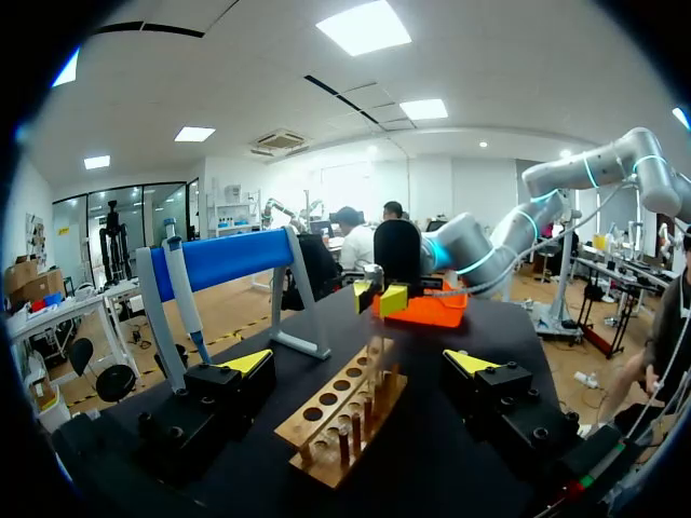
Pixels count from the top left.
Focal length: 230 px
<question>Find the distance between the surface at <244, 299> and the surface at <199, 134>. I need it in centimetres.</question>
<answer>273.5 cm</answer>
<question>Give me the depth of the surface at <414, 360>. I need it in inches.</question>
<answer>17.2 in</answer>
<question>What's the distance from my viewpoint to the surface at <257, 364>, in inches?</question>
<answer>3.4 in</answer>
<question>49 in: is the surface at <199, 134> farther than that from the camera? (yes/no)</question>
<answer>yes</answer>
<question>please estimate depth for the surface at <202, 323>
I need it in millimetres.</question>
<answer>2116 mm</answer>
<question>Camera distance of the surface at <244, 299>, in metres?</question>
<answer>2.890 m</answer>
